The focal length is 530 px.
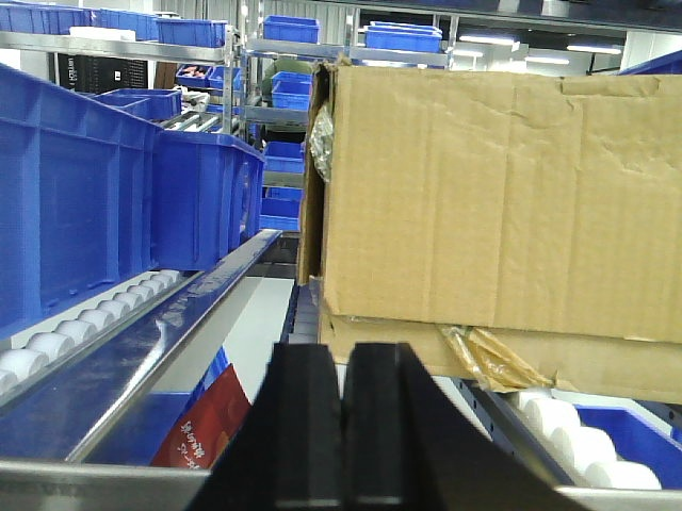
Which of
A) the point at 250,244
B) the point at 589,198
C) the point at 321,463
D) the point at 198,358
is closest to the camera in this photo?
the point at 321,463

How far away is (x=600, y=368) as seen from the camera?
323 millimetres

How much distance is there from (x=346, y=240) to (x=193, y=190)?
35.0 centimetres

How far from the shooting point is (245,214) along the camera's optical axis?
83.2 cm

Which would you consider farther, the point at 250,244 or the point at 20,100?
the point at 250,244

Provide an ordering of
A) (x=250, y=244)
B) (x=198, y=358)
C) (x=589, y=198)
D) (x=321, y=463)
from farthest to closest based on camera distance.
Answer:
(x=250, y=244) → (x=198, y=358) → (x=589, y=198) → (x=321, y=463)

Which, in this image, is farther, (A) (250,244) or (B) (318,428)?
(A) (250,244)

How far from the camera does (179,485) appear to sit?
8.69 inches

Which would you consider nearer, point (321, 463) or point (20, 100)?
point (321, 463)

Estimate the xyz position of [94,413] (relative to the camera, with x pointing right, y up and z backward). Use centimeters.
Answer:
(-9.7, -6.9, -21.0)

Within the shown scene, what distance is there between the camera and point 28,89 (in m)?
0.320

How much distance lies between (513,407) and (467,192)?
134 millimetres

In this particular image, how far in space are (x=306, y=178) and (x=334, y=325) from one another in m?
0.097

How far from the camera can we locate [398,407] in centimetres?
9.2

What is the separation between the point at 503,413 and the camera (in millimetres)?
322

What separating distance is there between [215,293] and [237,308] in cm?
7.6

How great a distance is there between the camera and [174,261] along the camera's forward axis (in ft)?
2.081

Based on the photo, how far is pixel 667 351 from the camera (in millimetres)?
319

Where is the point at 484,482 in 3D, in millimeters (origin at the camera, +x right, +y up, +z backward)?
(18, -31, -68)

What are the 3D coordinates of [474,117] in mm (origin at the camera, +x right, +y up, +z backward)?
(79, 72, -318)

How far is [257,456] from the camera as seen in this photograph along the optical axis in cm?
7.8

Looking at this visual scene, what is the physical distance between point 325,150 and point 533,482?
0.906ft

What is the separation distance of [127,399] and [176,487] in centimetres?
4.1
